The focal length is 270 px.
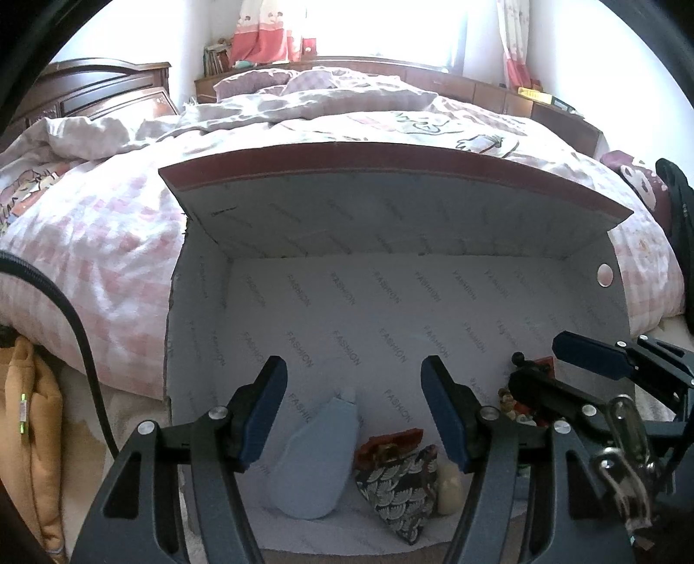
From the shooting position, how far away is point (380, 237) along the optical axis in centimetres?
15.0

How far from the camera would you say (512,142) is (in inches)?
10.28

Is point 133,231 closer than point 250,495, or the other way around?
point 250,495

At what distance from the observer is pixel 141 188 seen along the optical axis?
0.581 ft

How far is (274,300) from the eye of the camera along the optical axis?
0.15m

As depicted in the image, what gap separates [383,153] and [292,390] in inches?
4.96

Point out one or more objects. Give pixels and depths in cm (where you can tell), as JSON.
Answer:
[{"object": "bed", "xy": [108, 243]}, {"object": "open box", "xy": [390, 312], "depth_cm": 15.7}, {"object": "smooth pale-blue pouch", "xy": [316, 460], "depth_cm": 12.0}, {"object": "scale-patterned fabric purse", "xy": [403, 490], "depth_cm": 9.6}]

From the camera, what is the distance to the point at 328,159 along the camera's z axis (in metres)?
0.09

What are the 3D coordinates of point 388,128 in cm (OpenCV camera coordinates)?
(4.0, -18.3, 25.9)

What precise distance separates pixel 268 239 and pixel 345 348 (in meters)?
0.07

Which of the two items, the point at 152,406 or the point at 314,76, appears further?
the point at 314,76

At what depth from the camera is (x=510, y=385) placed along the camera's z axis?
13.1 centimetres

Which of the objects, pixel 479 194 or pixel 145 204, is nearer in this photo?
pixel 479 194

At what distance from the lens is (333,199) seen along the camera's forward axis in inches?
4.50

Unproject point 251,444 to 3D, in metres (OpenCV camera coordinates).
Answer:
(-0.031, 0.047, 0.068)

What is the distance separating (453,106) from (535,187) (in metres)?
0.93

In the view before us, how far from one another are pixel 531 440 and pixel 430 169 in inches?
4.20

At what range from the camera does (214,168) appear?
0.09 meters
